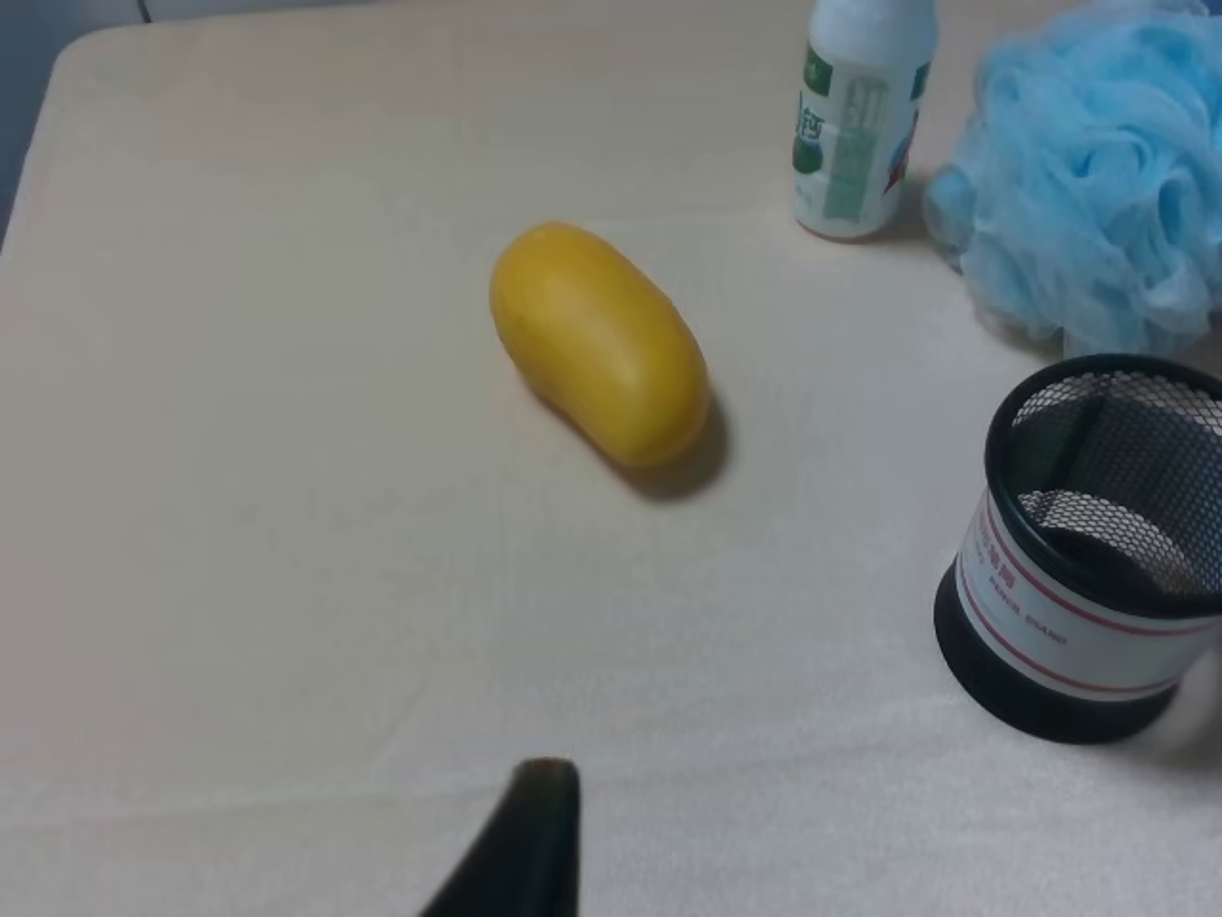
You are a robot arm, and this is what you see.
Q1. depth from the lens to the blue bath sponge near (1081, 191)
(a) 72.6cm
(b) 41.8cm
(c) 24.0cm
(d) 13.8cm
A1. b

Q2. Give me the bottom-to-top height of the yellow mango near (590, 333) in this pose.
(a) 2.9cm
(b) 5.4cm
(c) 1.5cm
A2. b

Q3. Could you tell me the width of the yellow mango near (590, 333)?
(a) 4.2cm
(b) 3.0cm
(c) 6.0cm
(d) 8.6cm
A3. c

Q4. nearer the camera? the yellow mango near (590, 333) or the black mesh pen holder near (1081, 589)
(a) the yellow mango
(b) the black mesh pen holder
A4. b

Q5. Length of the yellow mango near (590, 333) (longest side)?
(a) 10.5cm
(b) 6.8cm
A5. a

